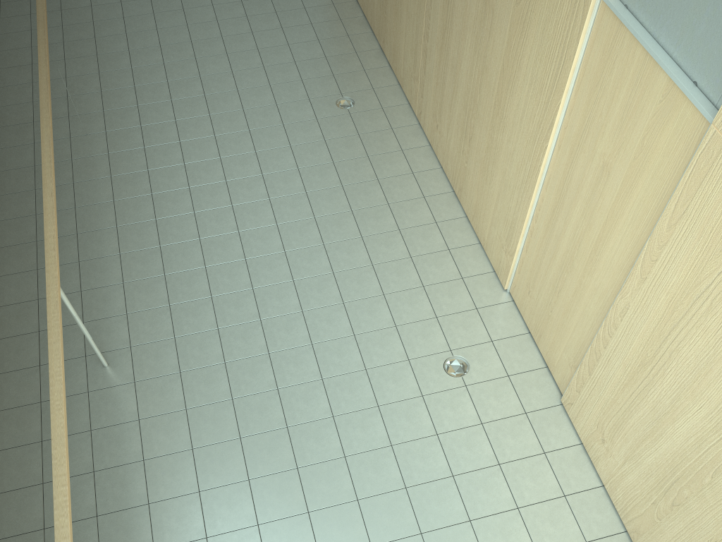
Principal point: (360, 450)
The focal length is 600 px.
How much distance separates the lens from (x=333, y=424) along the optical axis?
161 inches

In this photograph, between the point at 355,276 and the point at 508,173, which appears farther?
the point at 355,276

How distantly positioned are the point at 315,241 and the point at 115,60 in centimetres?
333

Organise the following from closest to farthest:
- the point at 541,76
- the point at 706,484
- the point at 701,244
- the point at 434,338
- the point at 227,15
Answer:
the point at 701,244
the point at 706,484
the point at 541,76
the point at 434,338
the point at 227,15

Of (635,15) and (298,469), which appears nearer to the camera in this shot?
(635,15)

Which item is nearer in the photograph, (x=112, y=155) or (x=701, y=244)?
(x=701, y=244)

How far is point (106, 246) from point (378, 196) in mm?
2298

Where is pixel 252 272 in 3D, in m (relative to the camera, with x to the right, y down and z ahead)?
(-0.86, -1.41, 4.75)

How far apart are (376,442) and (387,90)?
394 cm

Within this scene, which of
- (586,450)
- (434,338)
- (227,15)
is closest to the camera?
(586,450)

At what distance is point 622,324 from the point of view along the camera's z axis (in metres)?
3.28

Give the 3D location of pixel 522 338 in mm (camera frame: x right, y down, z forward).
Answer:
(1196, -831, 4448)

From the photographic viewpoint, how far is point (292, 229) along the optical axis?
4.97 m

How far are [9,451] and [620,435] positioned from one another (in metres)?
3.90

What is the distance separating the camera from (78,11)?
258 inches

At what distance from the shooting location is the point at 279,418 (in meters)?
4.12

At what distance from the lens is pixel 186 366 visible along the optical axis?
14.2 feet

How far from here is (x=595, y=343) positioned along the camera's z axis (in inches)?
141

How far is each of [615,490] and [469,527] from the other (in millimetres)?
939

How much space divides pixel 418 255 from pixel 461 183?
763 millimetres

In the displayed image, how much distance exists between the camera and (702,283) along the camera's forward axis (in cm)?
263

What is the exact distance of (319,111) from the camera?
5717 mm

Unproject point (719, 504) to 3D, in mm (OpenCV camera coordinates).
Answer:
(1709, 259, 2855)
